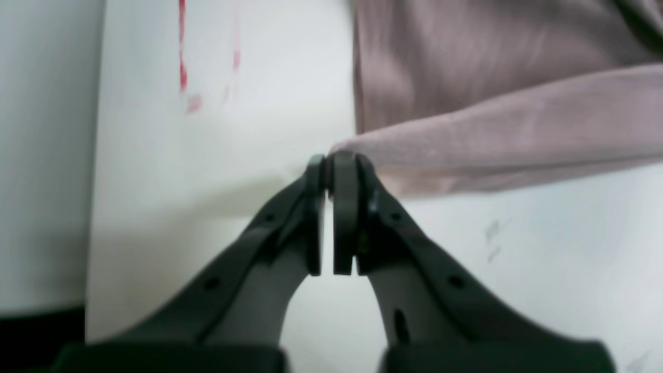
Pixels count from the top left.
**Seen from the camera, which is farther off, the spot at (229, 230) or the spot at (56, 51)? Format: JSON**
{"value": "spot at (56, 51)"}

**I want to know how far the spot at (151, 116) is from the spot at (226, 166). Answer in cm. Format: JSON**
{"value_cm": 14.3}

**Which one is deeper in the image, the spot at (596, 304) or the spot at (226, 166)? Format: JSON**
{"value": "spot at (226, 166)"}

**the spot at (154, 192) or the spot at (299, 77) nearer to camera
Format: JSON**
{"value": "spot at (299, 77)"}

